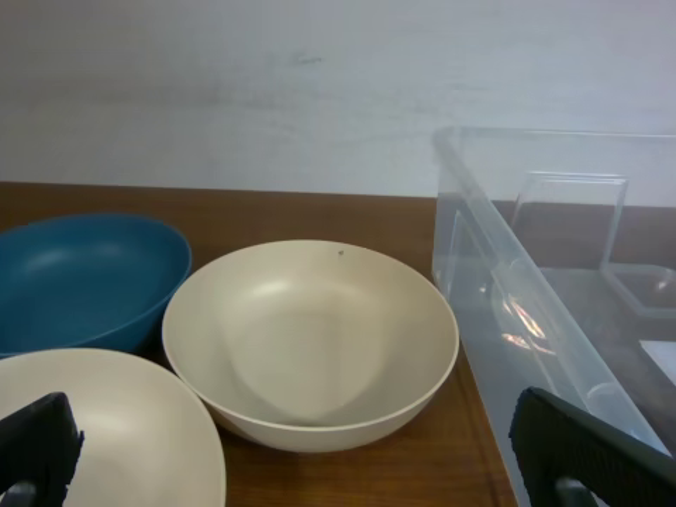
### If the camera swivels sideways, in which direction, right or left, does the blue plate at x=68, y=282 get centred before it is lost?
left

### Would it be wrong to say the part of the blue plate at x=68, y=282 is in the right half of the picture?
yes

